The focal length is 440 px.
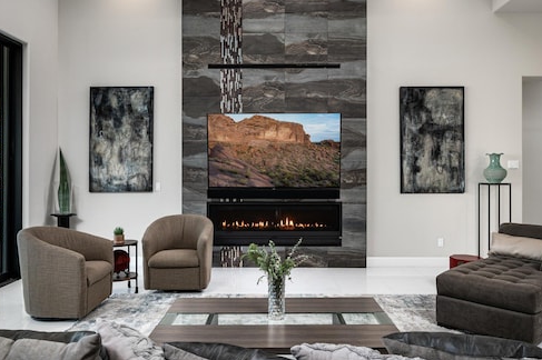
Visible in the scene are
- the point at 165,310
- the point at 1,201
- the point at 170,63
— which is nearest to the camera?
the point at 165,310

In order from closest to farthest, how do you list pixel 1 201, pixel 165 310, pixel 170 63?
pixel 165 310 < pixel 1 201 < pixel 170 63

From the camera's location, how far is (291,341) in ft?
8.41

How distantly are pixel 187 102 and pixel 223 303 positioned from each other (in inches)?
144

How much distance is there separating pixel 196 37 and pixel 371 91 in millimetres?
2616

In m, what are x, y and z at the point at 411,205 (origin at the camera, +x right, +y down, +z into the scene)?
(2.02, 0.36, 6.36)

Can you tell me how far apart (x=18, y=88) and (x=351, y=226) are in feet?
15.6

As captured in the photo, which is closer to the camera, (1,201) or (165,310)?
(165,310)

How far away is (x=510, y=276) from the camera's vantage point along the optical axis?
369 centimetres

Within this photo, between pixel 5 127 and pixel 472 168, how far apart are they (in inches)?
246

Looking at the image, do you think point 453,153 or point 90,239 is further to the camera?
point 453,153

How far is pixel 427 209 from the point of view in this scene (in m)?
6.35

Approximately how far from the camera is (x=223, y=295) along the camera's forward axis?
189 inches

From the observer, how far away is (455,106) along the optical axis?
629 centimetres

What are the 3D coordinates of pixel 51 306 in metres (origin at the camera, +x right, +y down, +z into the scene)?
(-1.91, 1.10, 3.88)

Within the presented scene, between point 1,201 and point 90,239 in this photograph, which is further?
point 1,201

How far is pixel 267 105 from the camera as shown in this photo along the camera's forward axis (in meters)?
6.28

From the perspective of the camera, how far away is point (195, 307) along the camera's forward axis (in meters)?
3.29

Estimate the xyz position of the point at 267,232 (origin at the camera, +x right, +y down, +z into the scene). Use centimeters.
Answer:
(-5, 75, 627)

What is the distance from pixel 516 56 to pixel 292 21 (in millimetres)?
3274

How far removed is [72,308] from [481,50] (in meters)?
6.13

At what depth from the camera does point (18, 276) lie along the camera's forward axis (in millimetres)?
5599

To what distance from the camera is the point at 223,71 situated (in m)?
6.27
